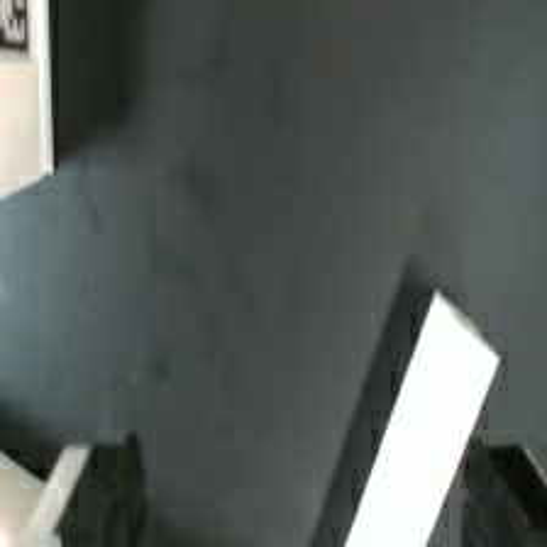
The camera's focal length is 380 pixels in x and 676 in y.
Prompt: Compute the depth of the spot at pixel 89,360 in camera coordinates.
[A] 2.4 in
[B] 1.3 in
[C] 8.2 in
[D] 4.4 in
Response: [C]

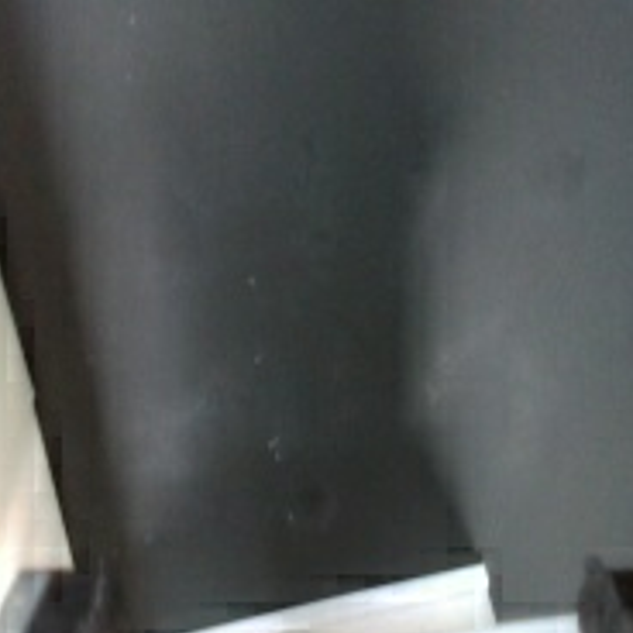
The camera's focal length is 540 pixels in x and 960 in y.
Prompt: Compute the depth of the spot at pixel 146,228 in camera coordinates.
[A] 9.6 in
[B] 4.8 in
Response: [B]

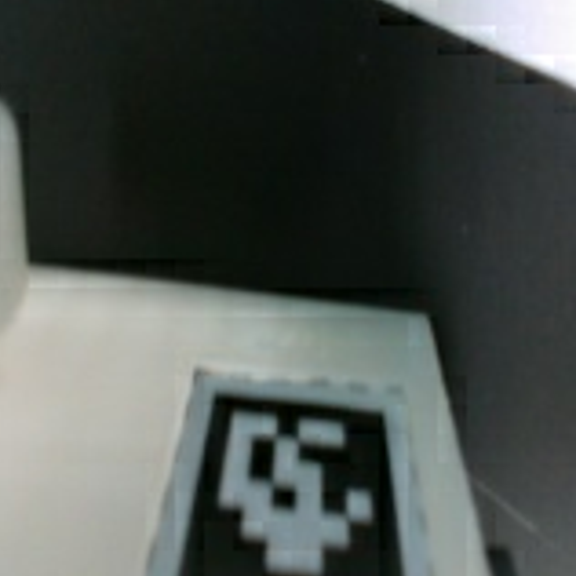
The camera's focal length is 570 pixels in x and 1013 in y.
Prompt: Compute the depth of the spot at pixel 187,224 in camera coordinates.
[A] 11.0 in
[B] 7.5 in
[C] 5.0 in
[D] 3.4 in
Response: [D]

